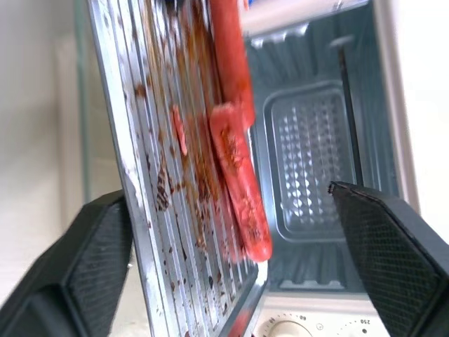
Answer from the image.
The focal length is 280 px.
In camera coordinates, the red sausage at column 226, row 130 has a depth of 159 mm.
Lengthwise, the red sausage at column 226, row 130 comes in at around 107 mm.
The real-world width of the red sausage at column 226, row 130 is close to 19 mm.
